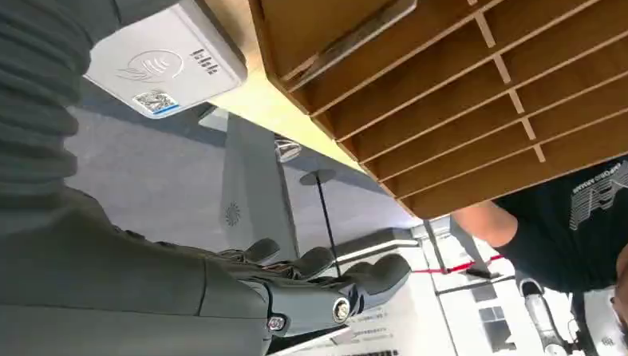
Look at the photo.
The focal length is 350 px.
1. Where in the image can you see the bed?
not in frame
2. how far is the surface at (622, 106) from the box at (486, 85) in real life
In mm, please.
74 millimetres
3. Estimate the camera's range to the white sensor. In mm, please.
213 millimetres
